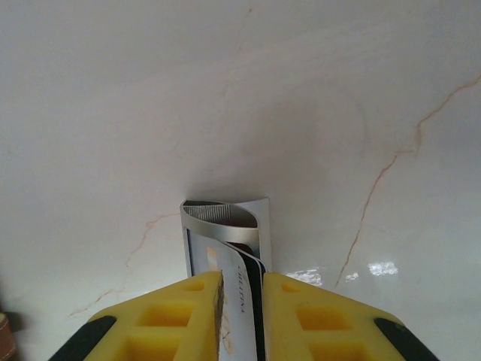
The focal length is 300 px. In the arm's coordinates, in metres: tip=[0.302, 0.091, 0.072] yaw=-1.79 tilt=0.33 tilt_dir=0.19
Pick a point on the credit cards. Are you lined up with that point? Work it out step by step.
Credit cards: at (226, 229)
Going straight down, the gripper lands at: (246, 272)
Gap right in the picture ≈ -0.010 m
Gap up in the picture ≈ 0.010 m
Picture right, in the arm's axes = (cos(yaw), sin(yaw)) = (cos(-1.79), sin(-1.79)) = (-0.217, -0.976)
Picture up, in the arm's axes = (-sin(yaw), cos(yaw)) = (0.976, -0.217)
Move = gap right × picture right + gap up × picture up = -0.010 × (-0.217, -0.976) + 0.010 × (0.976, -0.217) = (0.012, 0.008) m
New position = tip + move = (0.302, 0.091) + (0.012, 0.008) = (0.314, 0.099) m
Length of the move = √(0.012² + 0.008²) = 0.014 m
Lined up (within 0.02 m)? 0.014 < 0.02, so yes
